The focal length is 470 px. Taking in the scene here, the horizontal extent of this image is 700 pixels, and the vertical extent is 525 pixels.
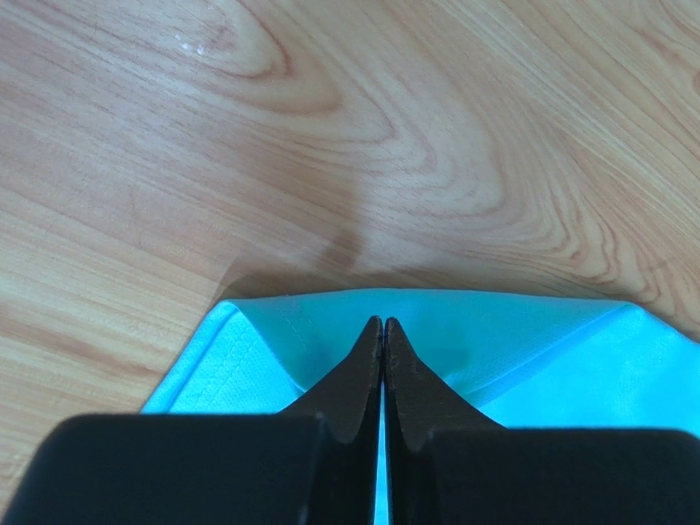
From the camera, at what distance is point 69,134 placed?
136 millimetres

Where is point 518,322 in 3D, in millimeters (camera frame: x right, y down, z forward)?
(71, 25, 192)

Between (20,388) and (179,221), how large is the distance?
9.3 centimetres

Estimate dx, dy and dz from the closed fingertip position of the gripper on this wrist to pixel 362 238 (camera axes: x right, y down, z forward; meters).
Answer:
(-0.006, -0.029, 0.018)

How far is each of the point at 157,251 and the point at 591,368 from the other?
0.19 metres

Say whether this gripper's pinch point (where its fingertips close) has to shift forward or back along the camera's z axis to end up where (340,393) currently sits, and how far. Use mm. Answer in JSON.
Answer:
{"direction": "back", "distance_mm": 63}

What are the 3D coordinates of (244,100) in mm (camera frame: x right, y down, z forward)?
(-30, -46, 137)

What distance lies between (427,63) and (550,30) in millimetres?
39

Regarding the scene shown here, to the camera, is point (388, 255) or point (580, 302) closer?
point (388, 255)

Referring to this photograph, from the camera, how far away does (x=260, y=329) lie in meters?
0.17

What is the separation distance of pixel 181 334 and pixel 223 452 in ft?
0.51

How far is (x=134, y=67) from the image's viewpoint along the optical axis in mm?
129

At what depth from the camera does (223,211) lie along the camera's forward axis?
0.15m

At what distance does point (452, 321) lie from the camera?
186mm

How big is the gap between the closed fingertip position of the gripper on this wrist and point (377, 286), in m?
0.03

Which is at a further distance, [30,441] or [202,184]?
[30,441]

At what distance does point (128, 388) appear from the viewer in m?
0.19

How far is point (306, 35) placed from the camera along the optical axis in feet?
0.43

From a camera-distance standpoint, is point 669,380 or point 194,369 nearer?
point 194,369

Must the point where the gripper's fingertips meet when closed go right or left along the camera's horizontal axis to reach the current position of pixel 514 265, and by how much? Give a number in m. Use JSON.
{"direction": "right", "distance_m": 0.054}

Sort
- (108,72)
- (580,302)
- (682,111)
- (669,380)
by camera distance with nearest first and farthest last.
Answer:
(108,72), (682,111), (580,302), (669,380)

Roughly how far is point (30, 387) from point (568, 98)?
0.709ft

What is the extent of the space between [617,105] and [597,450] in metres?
0.16

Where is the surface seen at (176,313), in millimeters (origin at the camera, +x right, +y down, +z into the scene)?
(-61, 18, 173)

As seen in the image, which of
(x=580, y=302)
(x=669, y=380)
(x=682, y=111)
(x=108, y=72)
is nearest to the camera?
(x=108, y=72)

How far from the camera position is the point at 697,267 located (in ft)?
0.65

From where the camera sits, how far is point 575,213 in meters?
0.17
